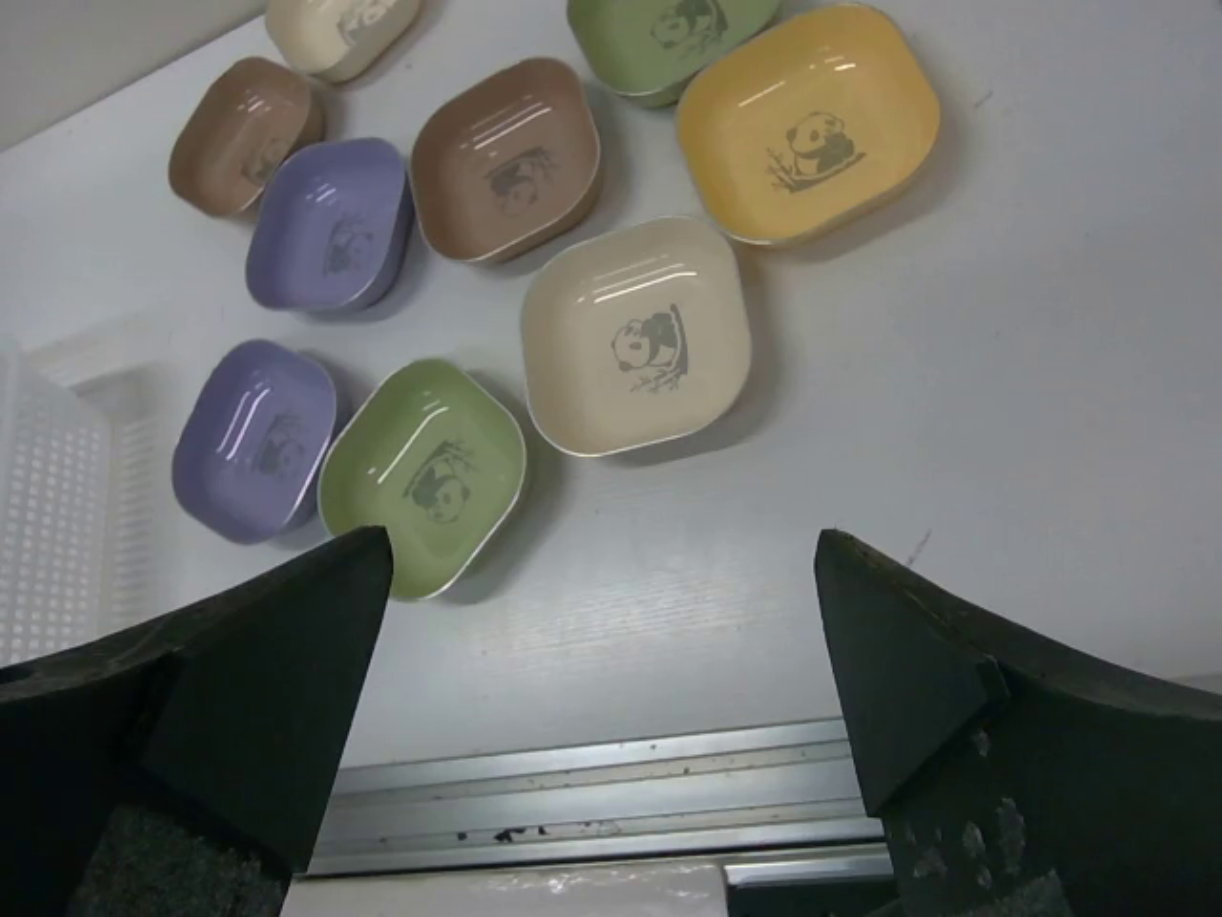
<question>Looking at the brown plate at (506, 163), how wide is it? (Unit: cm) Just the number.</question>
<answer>13.9</answer>
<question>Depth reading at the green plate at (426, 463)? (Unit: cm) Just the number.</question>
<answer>52.3</answer>
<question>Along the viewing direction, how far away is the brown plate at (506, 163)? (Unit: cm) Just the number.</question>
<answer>56.0</answer>
